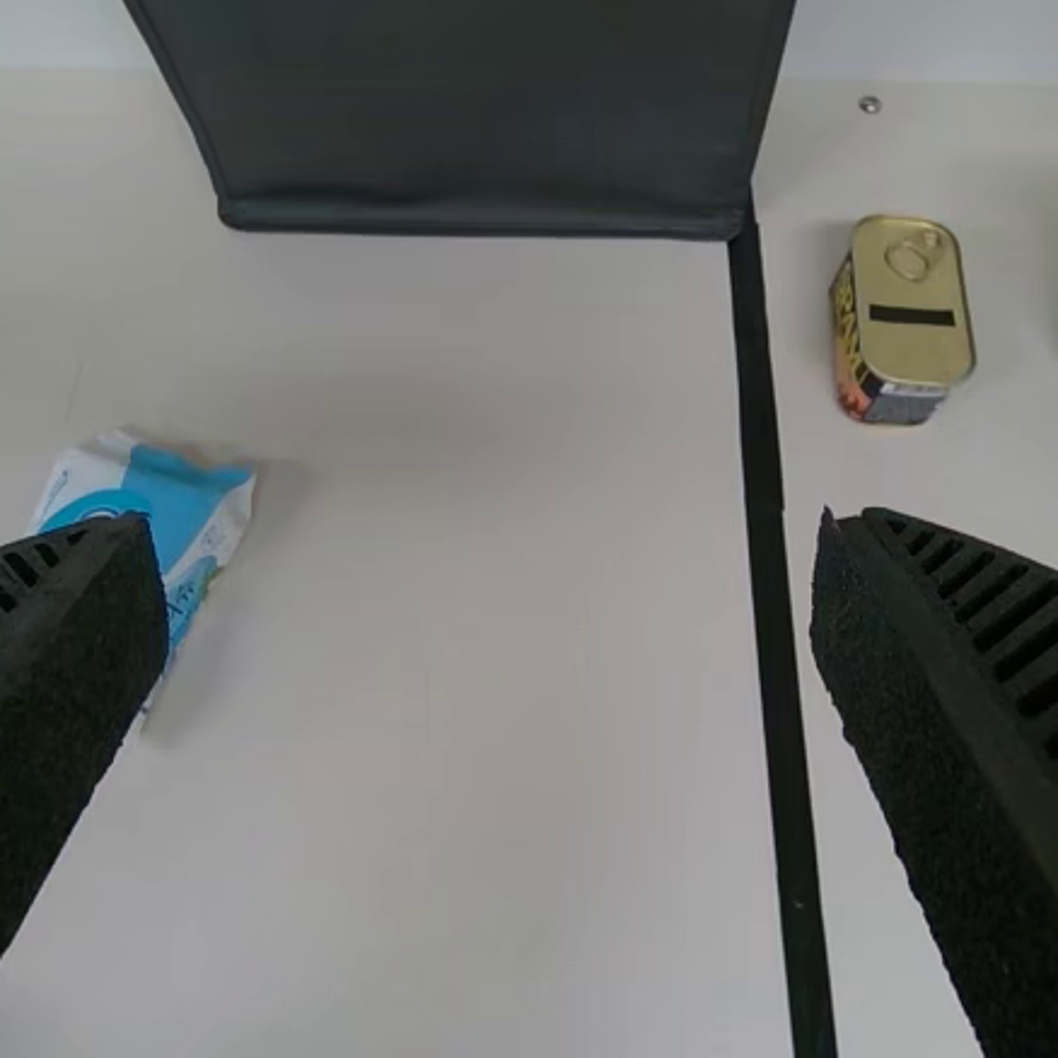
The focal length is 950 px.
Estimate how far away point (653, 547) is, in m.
0.466
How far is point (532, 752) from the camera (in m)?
0.423
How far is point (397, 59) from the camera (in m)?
0.440
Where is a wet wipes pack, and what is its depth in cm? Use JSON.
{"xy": [112, 477], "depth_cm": 42.7}
